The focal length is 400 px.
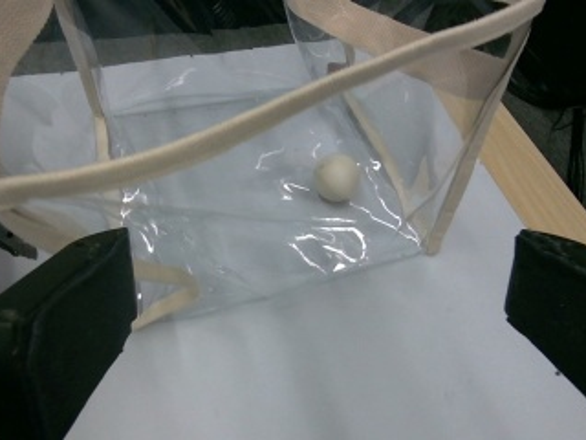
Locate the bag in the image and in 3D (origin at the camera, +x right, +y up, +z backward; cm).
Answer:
(220, 184), at (-6.2, 3.1, -34.2)

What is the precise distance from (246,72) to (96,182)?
1.084 ft

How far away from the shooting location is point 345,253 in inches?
12.72

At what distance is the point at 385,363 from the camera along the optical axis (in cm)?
28.4

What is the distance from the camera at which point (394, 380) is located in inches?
10.98

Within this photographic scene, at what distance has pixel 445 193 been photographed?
0.280 m

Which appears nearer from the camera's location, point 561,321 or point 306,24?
point 561,321

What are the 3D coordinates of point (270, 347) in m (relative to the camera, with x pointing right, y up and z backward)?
(-0.016, -0.090, -0.280)

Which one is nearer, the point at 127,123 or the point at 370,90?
the point at 127,123

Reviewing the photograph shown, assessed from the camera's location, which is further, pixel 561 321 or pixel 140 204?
pixel 140 204

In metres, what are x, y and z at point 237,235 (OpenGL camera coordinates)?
(-0.045, -0.013, -0.319)

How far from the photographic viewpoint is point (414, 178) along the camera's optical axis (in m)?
0.367

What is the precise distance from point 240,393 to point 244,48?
13.58 inches

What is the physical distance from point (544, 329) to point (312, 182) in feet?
0.917

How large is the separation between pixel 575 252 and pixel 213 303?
246 mm

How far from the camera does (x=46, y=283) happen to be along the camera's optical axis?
6.3cm

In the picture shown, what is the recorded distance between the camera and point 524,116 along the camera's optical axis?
1.388 metres

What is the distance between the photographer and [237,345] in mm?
278
